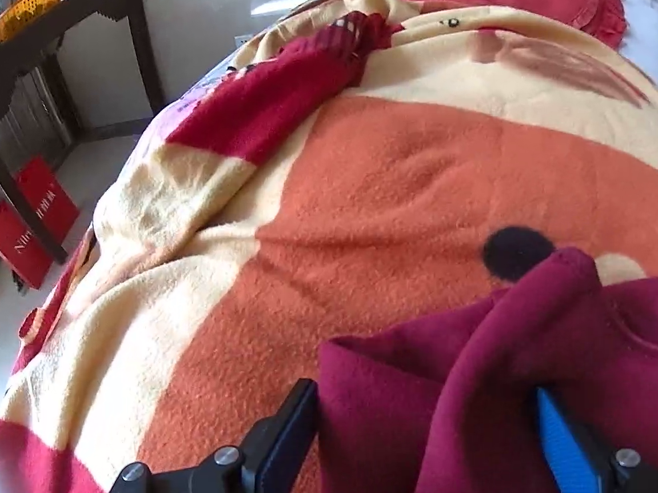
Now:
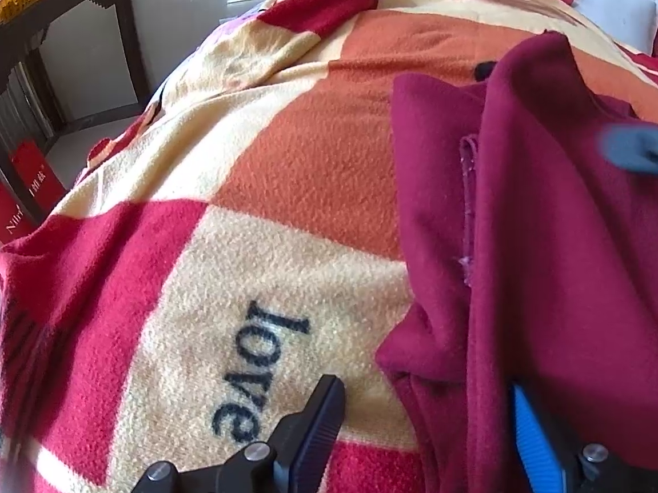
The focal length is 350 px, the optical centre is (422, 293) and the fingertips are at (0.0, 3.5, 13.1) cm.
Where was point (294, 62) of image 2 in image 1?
[218, 214]
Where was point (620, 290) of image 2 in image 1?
out of view
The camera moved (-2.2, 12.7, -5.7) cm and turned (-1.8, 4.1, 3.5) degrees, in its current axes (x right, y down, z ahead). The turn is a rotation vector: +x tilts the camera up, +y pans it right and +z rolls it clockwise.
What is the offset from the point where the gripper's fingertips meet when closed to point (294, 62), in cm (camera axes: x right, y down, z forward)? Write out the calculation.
Match in image 1: (218, 214)
Lens distortion: too large to triangulate
Estimated depth ≈ 20.0 cm
Right of the camera ≈ -9.3 cm
Down from the camera ≈ -16.7 cm
From the fingertips = (right, down, depth) - fingertips = (-9.3, -16.7, 20.0) - (0.0, 3.5, 13.1) = (-9.3, -20.2, 6.9) cm
If I closed now, would that point be between the fingertips? no
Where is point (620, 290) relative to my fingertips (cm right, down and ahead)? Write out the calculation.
Match in image 1: out of view, so can't triangulate
Estimated depth ≈ 11.4 cm
Right of the camera ≈ 7.3 cm
Down from the camera ≈ -0.1 cm
From the fingertips = (right, down, depth) - fingertips = (7.3, -0.1, 11.4) - (0.0, 3.5, 13.1) = (7.3, -3.6, -1.7) cm
If I closed now, would that point be between the fingertips? no
